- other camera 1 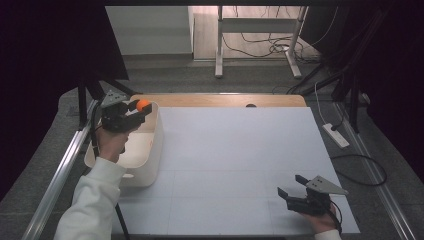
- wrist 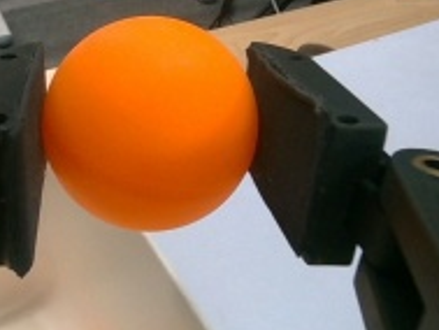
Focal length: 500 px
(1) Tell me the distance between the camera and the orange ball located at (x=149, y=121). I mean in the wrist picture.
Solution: about 9.6 centimetres
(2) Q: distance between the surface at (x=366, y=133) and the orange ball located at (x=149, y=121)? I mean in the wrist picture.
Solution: about 3.7 centimetres
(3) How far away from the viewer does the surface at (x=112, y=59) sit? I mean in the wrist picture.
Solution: about 9.9 centimetres
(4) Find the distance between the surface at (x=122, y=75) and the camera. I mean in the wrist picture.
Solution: about 9.7 centimetres
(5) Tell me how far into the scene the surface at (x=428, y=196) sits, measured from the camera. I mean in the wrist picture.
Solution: about 7.7 centimetres
